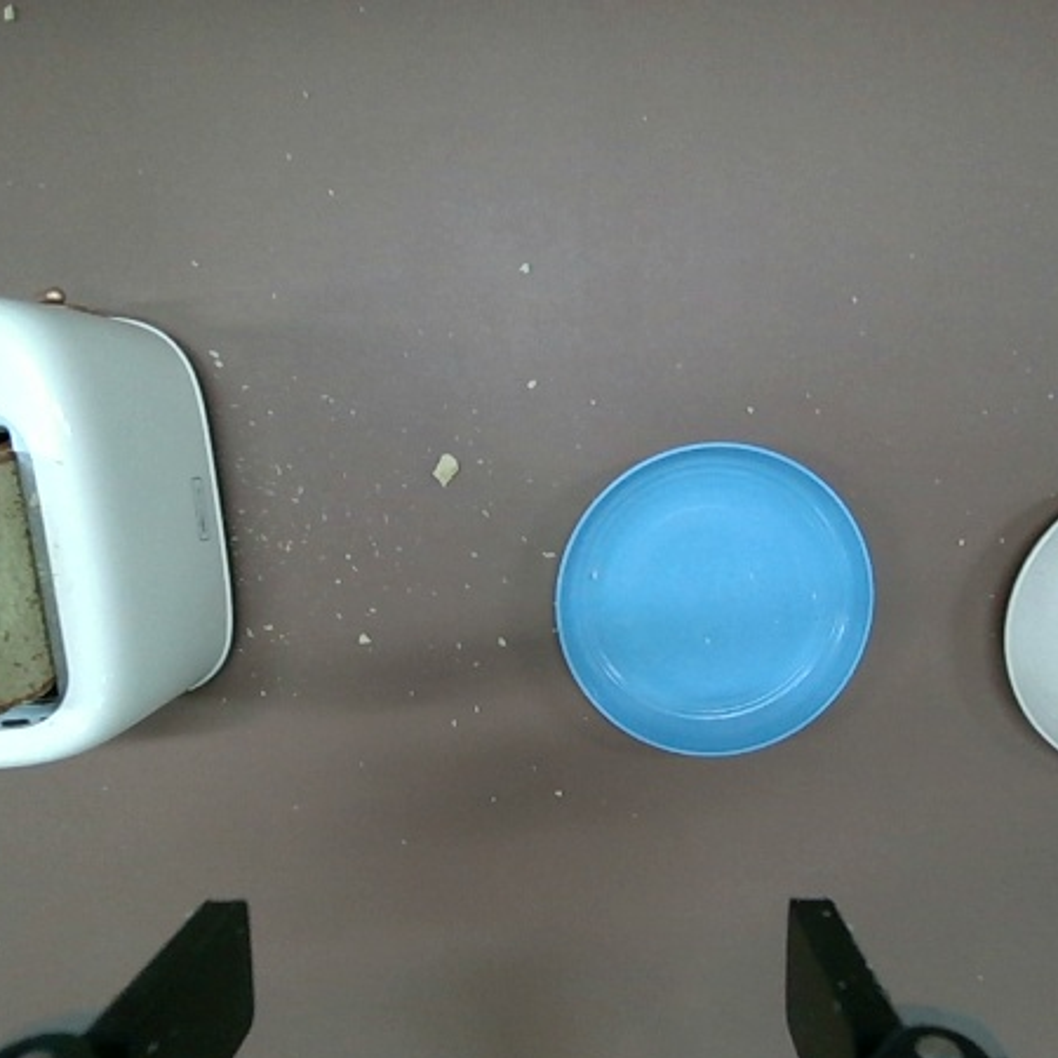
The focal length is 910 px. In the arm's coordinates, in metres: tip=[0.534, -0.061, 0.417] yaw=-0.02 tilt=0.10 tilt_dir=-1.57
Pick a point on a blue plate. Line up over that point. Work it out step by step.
Blue plate: at (715, 598)
Going straight down, the gripper lands at: (560, 548)
Offset right in the picture: about 0.098 m
Offset up in the picture: about -0.033 m
Picture right, in the arm's axes = (cos(yaw), sin(yaw)) = (cos(-0.02), sin(-0.02)) = (1.000, -0.020)
Picture up, in the arm's axes = (-sin(yaw), cos(yaw)) = (0.020, 1.000)
Move = offset right * picture right + offset up * picture up = 0.098 * (1.000, -0.020) + (-0.033) * (0.020, 1.000) = (0.097, -0.035) m
Target = tip + move = (0.534, -0.061) + (0.097, -0.035) = (0.631, -0.096) m
Distance to move = sqrt(0.097^2 + (-0.035)^2) = 0.103 m
Lined up before the move (within 0.02 m)? 0.103 >= 0.02, so no
